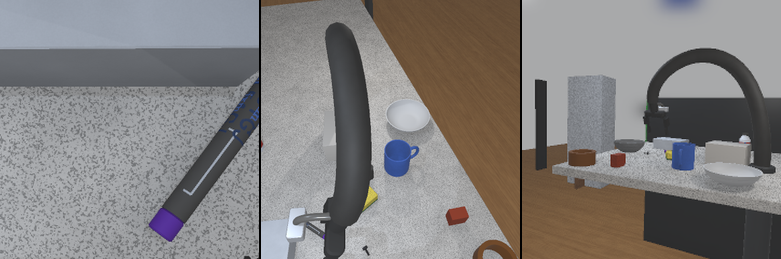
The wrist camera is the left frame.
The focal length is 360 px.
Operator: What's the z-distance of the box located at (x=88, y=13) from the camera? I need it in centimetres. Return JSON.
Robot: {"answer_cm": 16.5}
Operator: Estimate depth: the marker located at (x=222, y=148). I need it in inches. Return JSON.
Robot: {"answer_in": 8.0}
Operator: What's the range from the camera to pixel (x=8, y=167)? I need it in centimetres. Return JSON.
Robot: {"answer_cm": 20.5}
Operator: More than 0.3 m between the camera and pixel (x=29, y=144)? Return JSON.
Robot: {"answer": false}
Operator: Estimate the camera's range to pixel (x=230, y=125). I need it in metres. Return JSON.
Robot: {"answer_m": 0.209}
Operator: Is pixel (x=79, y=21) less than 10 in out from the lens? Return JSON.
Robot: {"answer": true}
